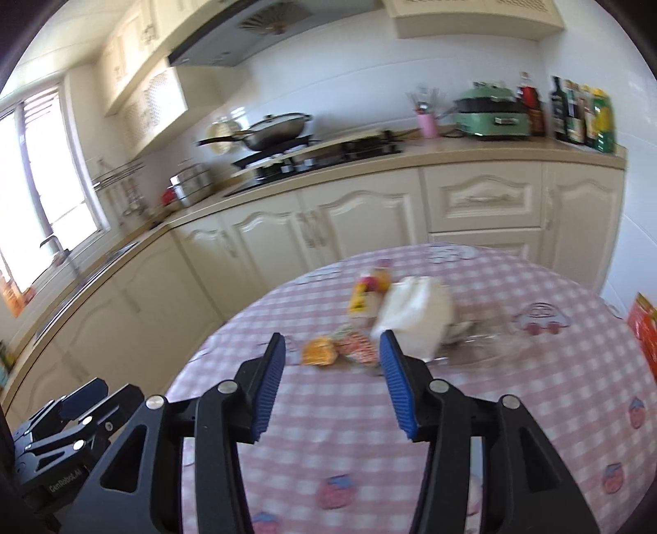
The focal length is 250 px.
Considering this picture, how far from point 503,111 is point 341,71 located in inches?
32.35

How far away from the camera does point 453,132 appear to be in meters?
0.934

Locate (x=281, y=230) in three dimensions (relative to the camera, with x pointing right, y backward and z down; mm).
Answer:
(-190, -952, -172)

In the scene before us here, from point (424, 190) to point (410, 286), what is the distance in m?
0.557

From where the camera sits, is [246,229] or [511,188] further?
[246,229]

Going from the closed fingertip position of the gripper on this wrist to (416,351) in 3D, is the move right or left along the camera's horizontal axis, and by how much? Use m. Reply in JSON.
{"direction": "right", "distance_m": 0.071}

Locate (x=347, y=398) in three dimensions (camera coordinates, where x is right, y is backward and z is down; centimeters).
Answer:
(1.4, -21.2, 11.2)

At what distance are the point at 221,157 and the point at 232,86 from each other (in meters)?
0.503

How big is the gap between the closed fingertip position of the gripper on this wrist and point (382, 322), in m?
0.107

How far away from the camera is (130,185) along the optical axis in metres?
1.316

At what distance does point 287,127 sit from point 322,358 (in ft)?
3.368

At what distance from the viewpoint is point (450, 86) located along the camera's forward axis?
855 mm

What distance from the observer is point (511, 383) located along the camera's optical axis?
164 millimetres

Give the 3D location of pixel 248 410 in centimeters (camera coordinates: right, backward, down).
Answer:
(-2.6, -6.9, 4.3)

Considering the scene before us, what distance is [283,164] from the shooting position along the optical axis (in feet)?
3.542

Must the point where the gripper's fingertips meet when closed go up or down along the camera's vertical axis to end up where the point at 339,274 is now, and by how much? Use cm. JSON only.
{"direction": "up", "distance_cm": 3.7}

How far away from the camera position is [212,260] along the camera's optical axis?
3.929ft

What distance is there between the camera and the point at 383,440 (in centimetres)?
16.7

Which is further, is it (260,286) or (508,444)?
(260,286)

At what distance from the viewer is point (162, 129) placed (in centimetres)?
108.9

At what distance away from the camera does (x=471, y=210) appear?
0.682m

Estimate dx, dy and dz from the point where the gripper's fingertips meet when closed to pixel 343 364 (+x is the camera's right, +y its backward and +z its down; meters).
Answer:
(0.011, -0.117, 0.055)

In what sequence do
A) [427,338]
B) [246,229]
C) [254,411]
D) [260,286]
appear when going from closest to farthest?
[254,411], [427,338], [246,229], [260,286]

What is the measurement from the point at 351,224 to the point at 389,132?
432mm

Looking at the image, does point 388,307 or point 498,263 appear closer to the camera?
point 388,307

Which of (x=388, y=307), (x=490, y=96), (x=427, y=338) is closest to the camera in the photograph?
(x=427, y=338)

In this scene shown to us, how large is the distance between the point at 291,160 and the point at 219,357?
88.0 centimetres
